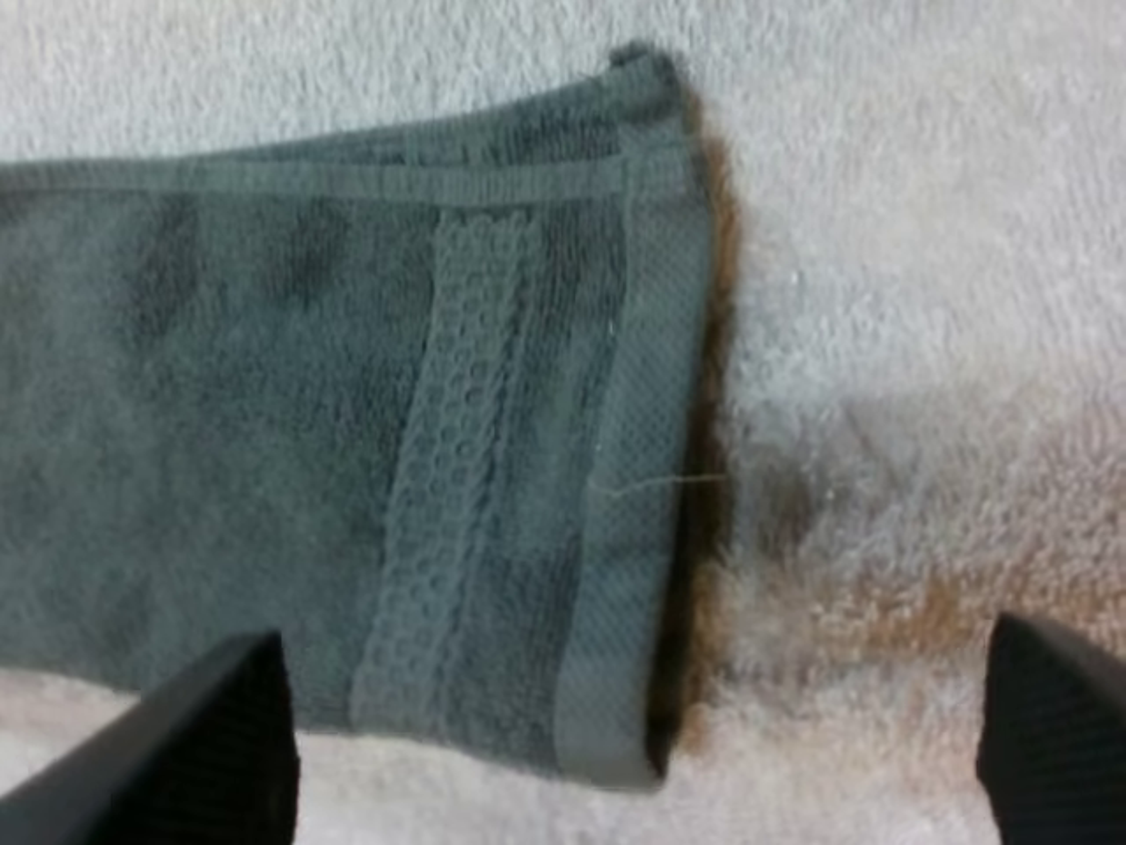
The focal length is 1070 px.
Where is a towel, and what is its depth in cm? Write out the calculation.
Location: (345, 391)
Edge pixels: (355, 132), (355, 729)
Apparent size = 729 − 132 = 597 px
Physical size ≈ 14.7 cm
Distance = focal length × physical size / apparent size = 1070 × 14.7 / 597 = 26.3 cm
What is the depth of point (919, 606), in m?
0.207
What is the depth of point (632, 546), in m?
0.223
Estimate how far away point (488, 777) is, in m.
0.249
